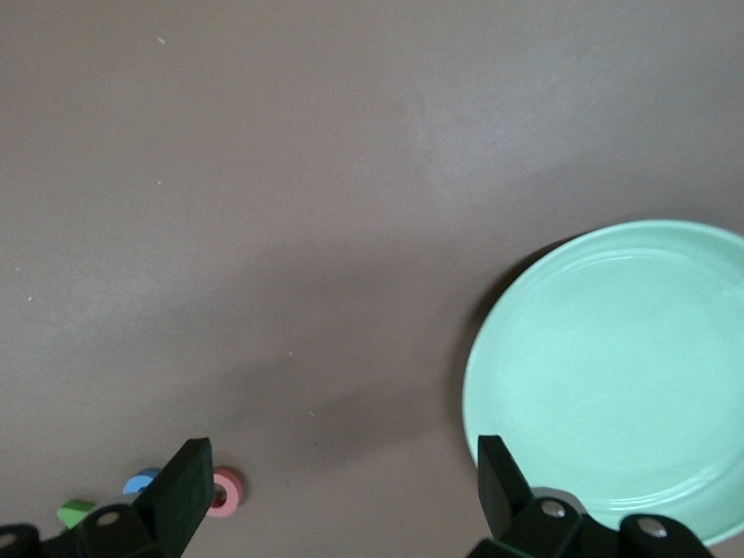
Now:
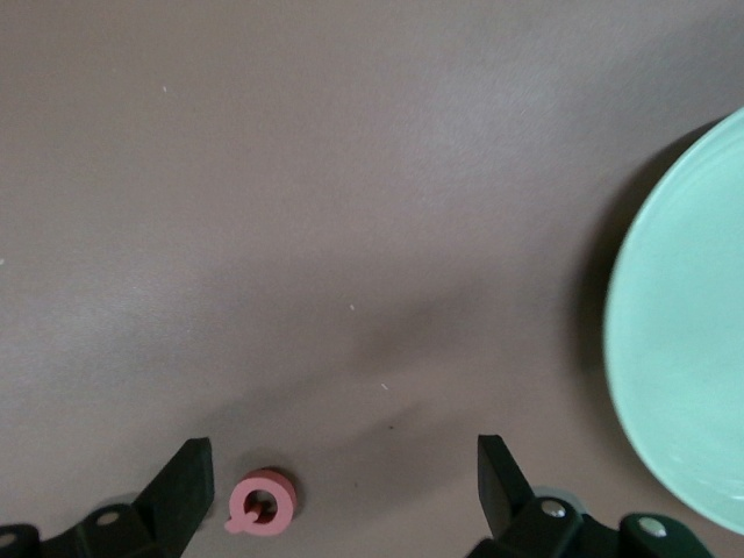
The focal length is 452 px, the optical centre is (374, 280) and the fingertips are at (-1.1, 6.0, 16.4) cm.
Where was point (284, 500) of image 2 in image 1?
[232, 491]
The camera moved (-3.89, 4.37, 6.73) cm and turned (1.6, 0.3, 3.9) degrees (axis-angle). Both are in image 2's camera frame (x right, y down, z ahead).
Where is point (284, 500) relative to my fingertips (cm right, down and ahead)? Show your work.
Match in image 1: (232, 491)
Lens distortion: small
Corrected for the turn = (232, 491) rotated by (-1.6, -0.3, -3.9) degrees = (243, 516)
Parallax in x = 243 - 284 = -41 px
Pixels from centre = 243 - 374 = -131 px
Depth = (focal length · move right - pixels from centre · move ahead) / parallax = (452 · (-3.89) - (-131) · 6.73) / (-41) = (-1758.28 - (-881.63)) / (-41) = -876.65 / (-41) = 21.4 cm
Right of the camera = (x - centre x) · depth / focal length = (284 - 374) · 21.4 / 452 = -4.3 cm
Down from the camera = (y - centre y) · depth / focal length = (500 - 280) · 21.4 / 452 = 10.4 cm
Offset = (right, down, depth) - fingertips = (-4.3, 10.4, 21.4) - (-1.1, 6.0, 16.4) = (-3.2, 4.4, 5.0) cm
Between the fingers? no
